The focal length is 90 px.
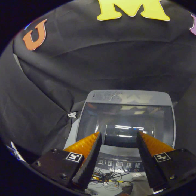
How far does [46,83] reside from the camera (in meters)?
0.76

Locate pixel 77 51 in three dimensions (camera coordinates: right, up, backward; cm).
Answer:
(-15.0, 32.4, -46.8)

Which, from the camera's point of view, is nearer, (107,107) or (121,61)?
(107,107)

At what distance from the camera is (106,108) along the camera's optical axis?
33.0cm

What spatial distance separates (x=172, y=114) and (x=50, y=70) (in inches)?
33.97

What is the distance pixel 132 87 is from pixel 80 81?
1.471 ft

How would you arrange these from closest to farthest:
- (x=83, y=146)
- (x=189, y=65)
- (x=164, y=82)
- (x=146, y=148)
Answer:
(x=146, y=148) → (x=83, y=146) → (x=189, y=65) → (x=164, y=82)

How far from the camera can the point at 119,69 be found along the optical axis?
1.796ft

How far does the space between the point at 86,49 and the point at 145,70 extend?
416mm

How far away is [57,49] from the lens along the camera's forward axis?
1.495 feet

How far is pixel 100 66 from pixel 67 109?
804 mm

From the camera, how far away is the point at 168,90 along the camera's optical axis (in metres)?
0.62

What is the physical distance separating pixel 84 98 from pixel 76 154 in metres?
0.91

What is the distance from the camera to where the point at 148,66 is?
1.532ft

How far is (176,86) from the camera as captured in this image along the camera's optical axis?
1.792 ft

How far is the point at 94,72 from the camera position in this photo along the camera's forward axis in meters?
0.62

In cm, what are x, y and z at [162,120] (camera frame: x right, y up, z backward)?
(22.3, -9.2, -23.9)

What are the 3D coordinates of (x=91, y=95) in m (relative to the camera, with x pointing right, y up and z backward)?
(-0.028, 0.010, -0.361)

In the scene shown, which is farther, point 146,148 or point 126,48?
point 126,48

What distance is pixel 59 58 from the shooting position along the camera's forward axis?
0.53m

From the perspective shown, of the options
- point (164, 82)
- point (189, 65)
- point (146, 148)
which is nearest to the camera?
point (146, 148)

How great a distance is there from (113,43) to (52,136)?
54.33 inches
